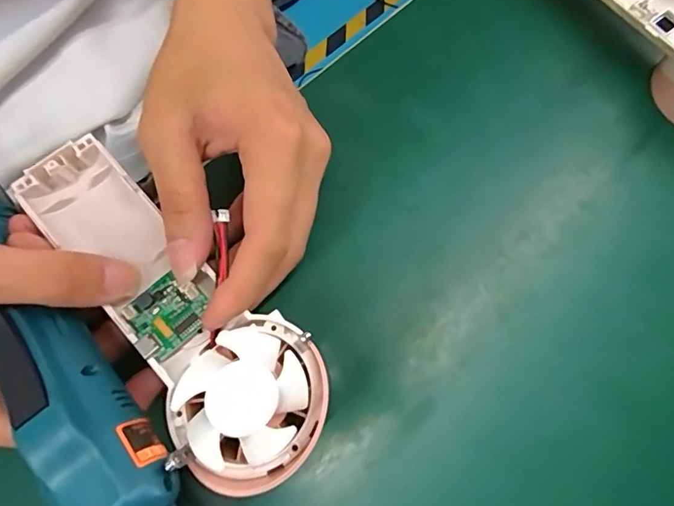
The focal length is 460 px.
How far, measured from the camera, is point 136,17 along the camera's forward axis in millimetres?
338

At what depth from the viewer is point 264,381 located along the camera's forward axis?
18.6 cm

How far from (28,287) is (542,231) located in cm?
23.3

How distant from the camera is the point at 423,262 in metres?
0.24

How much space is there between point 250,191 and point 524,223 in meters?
0.15

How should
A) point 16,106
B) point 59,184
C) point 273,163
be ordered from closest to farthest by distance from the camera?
point 273,163, point 59,184, point 16,106

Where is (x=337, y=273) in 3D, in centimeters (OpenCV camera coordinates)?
(0.1, 1.0, 24.8)

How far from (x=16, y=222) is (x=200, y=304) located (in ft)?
0.29

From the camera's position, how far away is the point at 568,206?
242 mm

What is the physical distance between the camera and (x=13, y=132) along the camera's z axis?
315 millimetres

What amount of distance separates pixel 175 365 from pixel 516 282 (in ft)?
0.55

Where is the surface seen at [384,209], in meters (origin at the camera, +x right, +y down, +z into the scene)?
(0.028, -0.025, 0.254)

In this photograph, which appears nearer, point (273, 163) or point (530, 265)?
point (273, 163)

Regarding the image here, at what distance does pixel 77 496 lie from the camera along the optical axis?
0.17m

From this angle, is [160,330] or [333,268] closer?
[160,330]

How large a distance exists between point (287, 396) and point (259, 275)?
0.159 feet

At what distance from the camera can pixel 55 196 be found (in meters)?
0.23

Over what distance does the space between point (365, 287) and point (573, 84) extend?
189 mm

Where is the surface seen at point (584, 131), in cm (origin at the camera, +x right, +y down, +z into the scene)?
(15.1, -7.4, 25.9)

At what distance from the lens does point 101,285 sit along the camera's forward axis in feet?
0.66

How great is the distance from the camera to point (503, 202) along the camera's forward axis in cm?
24.8

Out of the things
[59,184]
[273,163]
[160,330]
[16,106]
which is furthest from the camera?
[16,106]

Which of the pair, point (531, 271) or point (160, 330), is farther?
point (531, 271)
